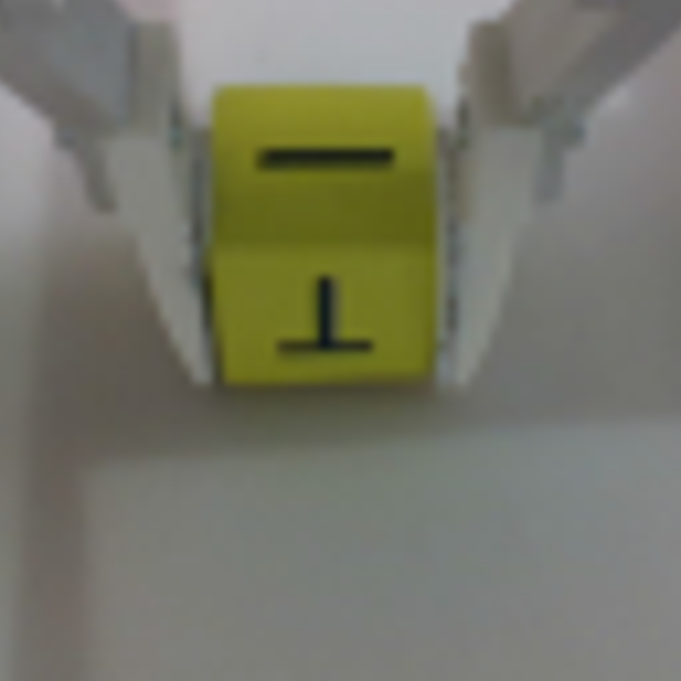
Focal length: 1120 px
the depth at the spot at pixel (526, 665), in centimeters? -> 14.7cm
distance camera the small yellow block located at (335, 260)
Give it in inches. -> 6.5in
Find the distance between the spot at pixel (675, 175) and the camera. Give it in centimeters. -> 20.6cm
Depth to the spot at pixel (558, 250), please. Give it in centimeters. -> 19.2cm
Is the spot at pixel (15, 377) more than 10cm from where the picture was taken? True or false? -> True
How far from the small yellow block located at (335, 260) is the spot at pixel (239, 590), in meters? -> 0.049m
